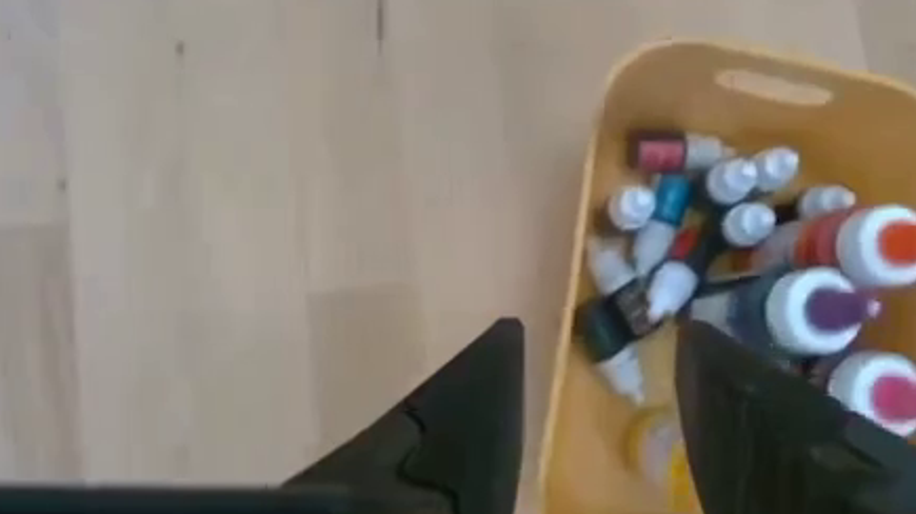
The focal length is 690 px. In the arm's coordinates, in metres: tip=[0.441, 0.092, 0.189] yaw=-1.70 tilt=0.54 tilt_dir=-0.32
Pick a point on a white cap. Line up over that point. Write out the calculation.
White cap: at (750, 220)
Going straight down, the gripper lands at: (511, 371)
Offset right in the picture ≈ 0.094 m
Offset up in the picture ≈ 0.062 m
Picture right, in the arm's axes = (cos(yaw), sin(yaw)) = (cos(-1.70), sin(-1.70)) = (-0.129, -0.992)
Picture up, in the arm's axes = (-sin(yaw), cos(yaw)) = (0.992, -0.129)
Move = offset right · picture right + offset up · picture up = 0.094 · (-0.129, -0.992) + 0.062 · (0.992, -0.129) = (0.049, -0.101) m
New position = tip + move = (0.441, 0.092) + (0.049, -0.101) = (0.490, -0.009) m
Distance to move = √(0.049² + (-0.101)²) = 0.112 m
Lined up before moving (within 0.02 m)? 0.112 ≥ 0.02, so no
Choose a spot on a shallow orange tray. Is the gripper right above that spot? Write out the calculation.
Shallow orange tray: at (870, 135)
Going straight down, the gripper lands at: (511, 371)
Offset right in the picture ≈ 0.141 m
Offset up in the picture ≈ 0.095 m
Picture right, in the arm's axes = (cos(yaw), sin(yaw)) = (cos(-1.70), sin(-1.70)) = (-0.129, -0.992)
Picture up, in the arm's axes = (-sin(yaw), cos(yaw)) = (0.992, -0.129)
Move = offset right · picture right + offset up · picture up = 0.141 · (-0.129, -0.992) + 0.095 · (0.992, -0.129) = (0.076, -0.152) m
New position = tip + move = (0.441, 0.092) + (0.076, -0.152) = (0.517, -0.060) m
Distance to move = √(0.076² + (-0.152)²) = 0.170 m
Lined up (within 0.02 m)? 0.170 ≥ 0.02, so no
